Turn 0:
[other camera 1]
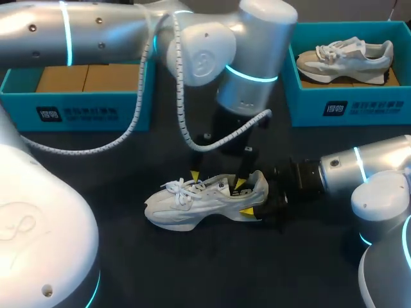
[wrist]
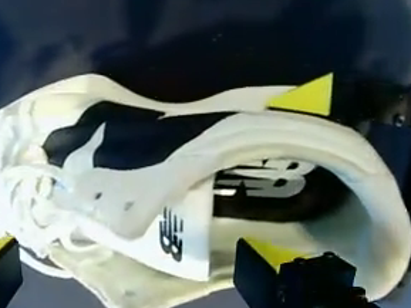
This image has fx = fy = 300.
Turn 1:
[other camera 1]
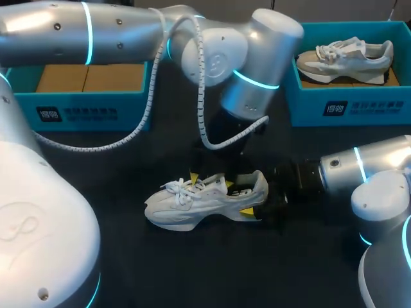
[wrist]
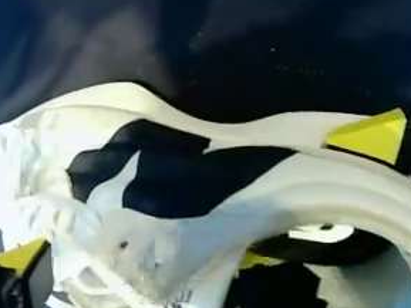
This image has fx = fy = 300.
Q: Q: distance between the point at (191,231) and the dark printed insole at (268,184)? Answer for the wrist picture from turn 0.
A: Roughly 72 mm.
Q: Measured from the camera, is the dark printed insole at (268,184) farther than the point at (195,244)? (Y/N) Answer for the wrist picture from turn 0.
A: Y
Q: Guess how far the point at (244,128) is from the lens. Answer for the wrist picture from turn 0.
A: The point at (244,128) sits about 126 mm away.
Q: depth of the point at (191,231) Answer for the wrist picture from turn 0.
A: Its depth is about 113 mm.
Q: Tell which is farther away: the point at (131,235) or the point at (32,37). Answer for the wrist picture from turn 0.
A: The point at (32,37) is farther.
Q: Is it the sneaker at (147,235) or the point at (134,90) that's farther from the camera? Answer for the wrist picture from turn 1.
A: Farther: the point at (134,90)
